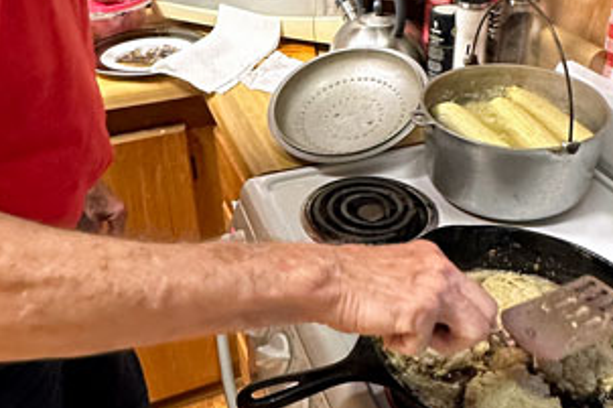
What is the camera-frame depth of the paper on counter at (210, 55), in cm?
150.9
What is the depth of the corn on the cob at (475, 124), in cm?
98.8
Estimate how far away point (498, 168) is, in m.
0.90
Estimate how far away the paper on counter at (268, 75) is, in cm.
142.6
